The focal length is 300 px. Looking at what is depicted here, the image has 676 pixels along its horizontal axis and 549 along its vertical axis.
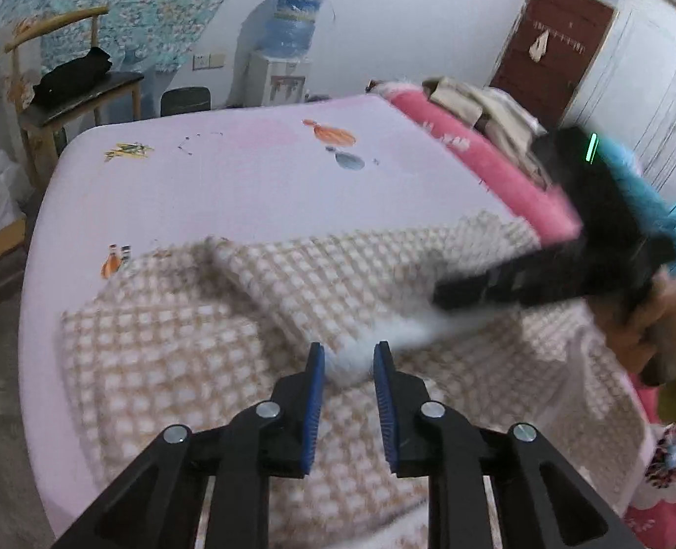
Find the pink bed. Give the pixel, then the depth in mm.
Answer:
(246, 166), 321 mm

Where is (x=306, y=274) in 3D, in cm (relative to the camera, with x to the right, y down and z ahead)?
(-2.0, 0.0, 19.4)

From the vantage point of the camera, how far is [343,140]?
0.416 metres

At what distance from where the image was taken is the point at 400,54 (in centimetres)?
157.3

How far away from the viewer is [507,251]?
0.276 meters

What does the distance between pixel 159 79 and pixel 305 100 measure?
869 millimetres

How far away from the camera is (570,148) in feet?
0.397

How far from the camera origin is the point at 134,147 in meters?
0.294

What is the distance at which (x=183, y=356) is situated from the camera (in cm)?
13.5

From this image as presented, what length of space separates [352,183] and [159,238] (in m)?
0.222

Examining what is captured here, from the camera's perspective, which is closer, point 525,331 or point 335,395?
point 335,395

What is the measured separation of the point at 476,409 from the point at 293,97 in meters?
1.643

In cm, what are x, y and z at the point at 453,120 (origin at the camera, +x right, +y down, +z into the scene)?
(22.6, -30.5, 50.8)

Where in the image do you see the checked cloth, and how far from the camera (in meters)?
[158, 343], 0.137 meters

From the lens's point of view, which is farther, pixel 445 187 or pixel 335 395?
pixel 445 187

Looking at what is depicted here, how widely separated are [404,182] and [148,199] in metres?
0.305

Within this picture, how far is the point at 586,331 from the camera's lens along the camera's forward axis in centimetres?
21.6

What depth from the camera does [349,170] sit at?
1.201 ft

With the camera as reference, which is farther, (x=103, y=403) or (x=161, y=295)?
(x=161, y=295)

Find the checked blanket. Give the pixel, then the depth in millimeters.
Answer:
(295, 294), 181 millimeters
